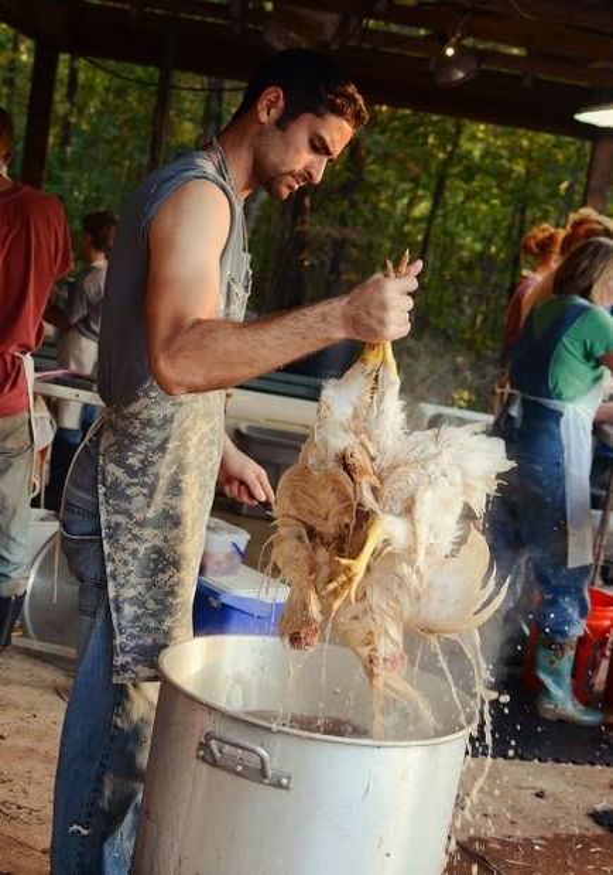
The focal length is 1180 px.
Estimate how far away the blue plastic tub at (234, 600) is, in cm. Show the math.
Opposite edges: (194, 600), (285, 599)
Actual size ≈ 35.5 cm
Size in the image = √((285 - 194)² + (600 - 599)²) = 91 px
Depth = focal length × actual size / size in the image = 1180 × 35.5 / 91 = 460.3 cm
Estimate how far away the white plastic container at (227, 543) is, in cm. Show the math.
Opposite edges: (217, 517), (207, 577)
Actual size ≈ 24.6 cm
Size in the image = √((217 - 207)² + (577 - 517)²) = 61 px
Depth = focal length × actual size / size in the image = 1180 × 24.6 / 61 = 475.9 cm
